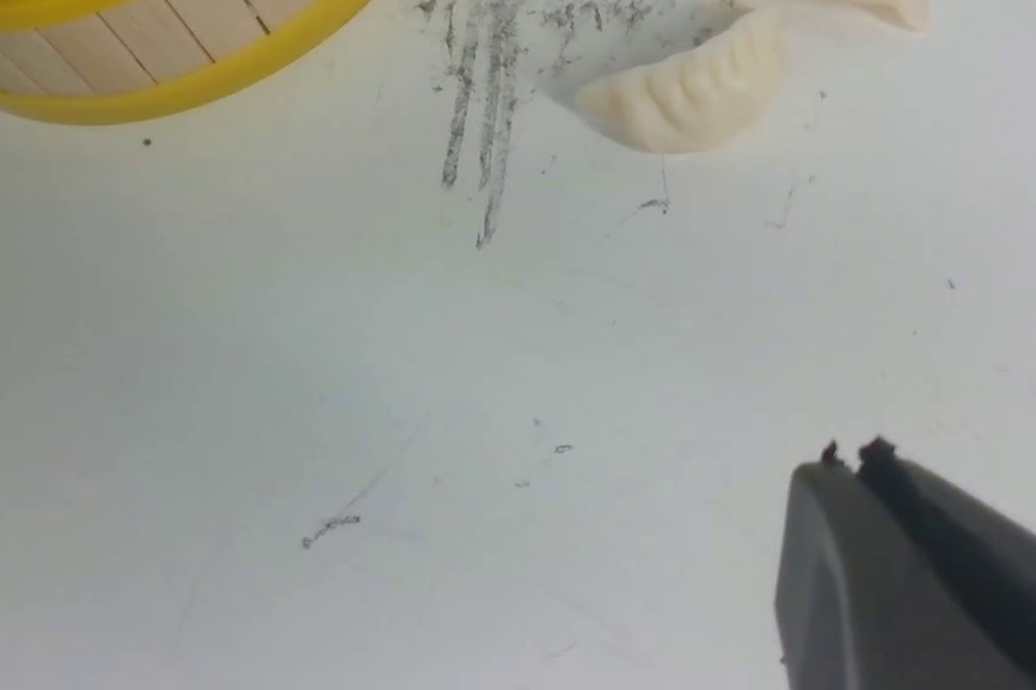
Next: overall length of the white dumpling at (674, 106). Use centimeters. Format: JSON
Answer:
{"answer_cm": 4.8}
